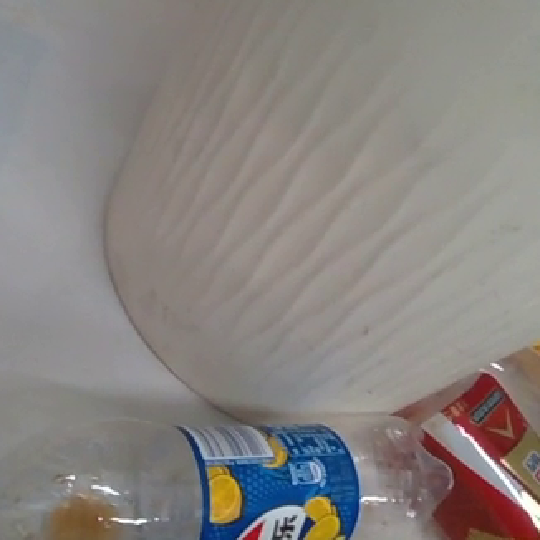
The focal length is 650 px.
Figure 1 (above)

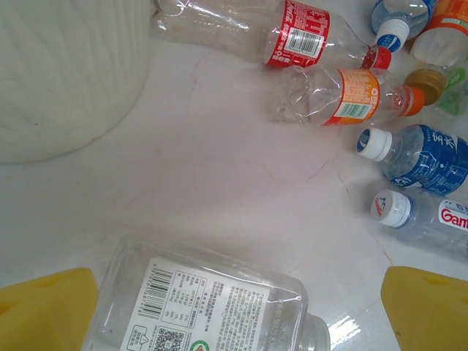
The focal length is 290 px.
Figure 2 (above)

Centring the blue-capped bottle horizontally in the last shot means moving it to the left.
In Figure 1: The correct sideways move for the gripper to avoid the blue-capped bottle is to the right.
